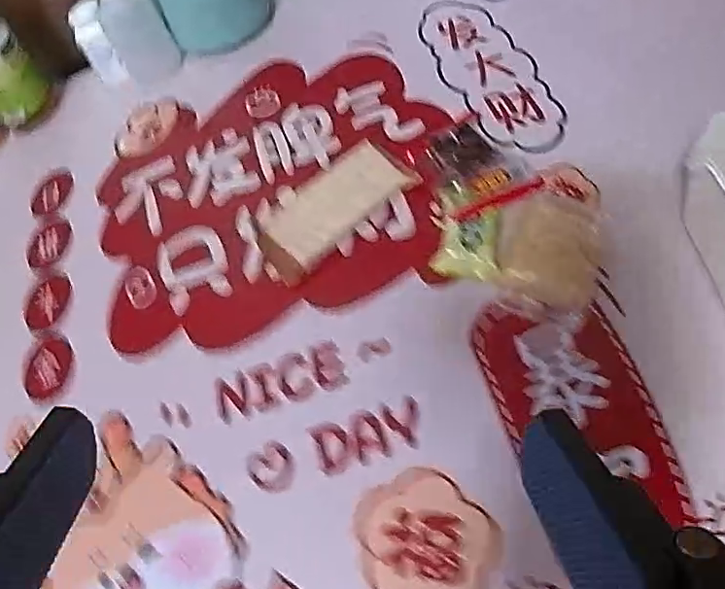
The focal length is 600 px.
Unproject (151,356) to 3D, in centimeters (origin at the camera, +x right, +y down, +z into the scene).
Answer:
(-15.9, 4.8, 43.3)

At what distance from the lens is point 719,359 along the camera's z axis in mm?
346

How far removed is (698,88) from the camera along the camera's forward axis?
451 millimetres

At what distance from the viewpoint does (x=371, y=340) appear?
40.6 cm

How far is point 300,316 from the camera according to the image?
1.396 ft

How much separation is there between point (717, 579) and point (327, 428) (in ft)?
1.07

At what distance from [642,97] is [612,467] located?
31.2 centimetres

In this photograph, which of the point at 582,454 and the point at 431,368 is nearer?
the point at 582,454

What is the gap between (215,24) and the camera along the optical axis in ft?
1.86

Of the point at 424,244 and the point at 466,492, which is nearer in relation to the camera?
the point at 466,492

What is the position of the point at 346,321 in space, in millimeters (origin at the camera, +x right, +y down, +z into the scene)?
(-11, 19, 417)

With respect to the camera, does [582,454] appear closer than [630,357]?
Yes

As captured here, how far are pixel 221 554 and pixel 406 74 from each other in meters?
0.43

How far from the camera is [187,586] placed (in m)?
0.34

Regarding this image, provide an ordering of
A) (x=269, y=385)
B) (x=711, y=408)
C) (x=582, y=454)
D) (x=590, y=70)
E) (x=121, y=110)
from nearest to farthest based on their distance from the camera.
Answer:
(x=582, y=454)
(x=711, y=408)
(x=269, y=385)
(x=590, y=70)
(x=121, y=110)

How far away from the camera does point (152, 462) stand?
1.287 ft

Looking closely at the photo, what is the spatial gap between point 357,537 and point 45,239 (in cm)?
40.4

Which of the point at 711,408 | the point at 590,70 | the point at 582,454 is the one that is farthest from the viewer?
the point at 590,70

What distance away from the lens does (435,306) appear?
0.41m

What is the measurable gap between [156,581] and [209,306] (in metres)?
0.21

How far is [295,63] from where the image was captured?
1.843ft

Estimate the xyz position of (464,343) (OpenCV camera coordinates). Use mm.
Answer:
(67, 33, 392)

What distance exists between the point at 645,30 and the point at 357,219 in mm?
349
